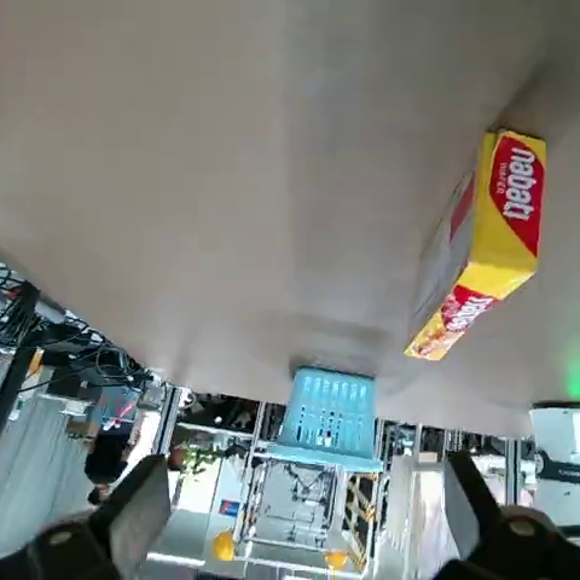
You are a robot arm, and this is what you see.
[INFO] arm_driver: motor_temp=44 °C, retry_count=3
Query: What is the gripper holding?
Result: The gripper isn't holding anything.
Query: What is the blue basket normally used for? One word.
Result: Storage
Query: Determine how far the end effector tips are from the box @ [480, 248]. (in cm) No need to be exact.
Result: 15 centimetres.
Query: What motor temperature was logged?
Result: The logged motor temperature was 44 °C.
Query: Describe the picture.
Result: An upside-down view shows a yellow and red Nabati wafer box and a light blue plastic basket on a plain tabletop, with open gripper jaws at the edge and a cluttered workspace behind.
